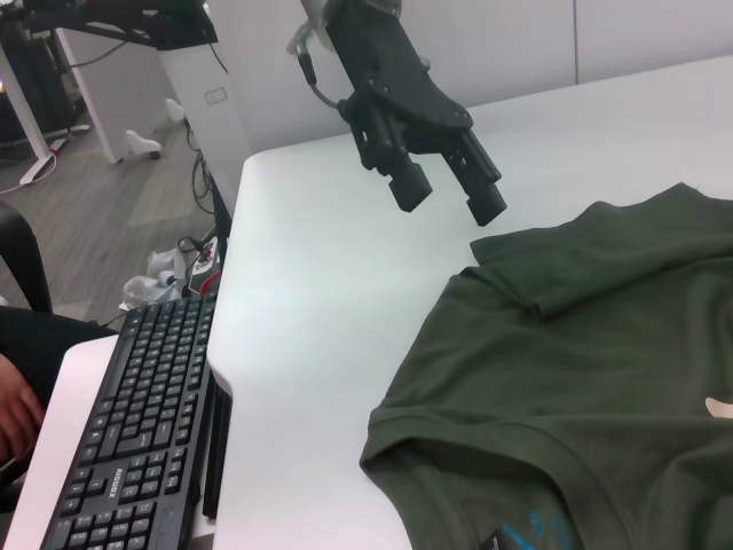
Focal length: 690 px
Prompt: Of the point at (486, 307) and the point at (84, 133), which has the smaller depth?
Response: point at (486, 307)

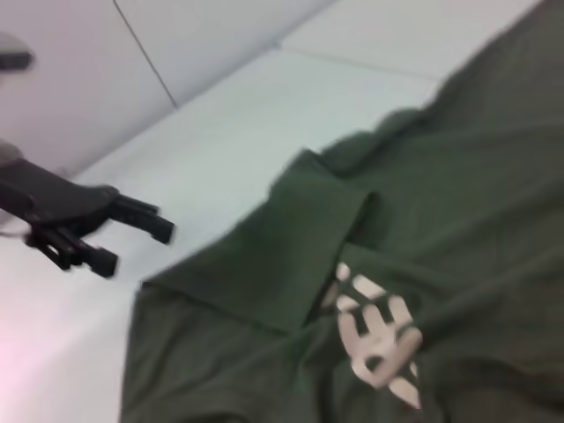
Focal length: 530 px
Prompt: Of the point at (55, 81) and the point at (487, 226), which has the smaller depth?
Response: point at (487, 226)

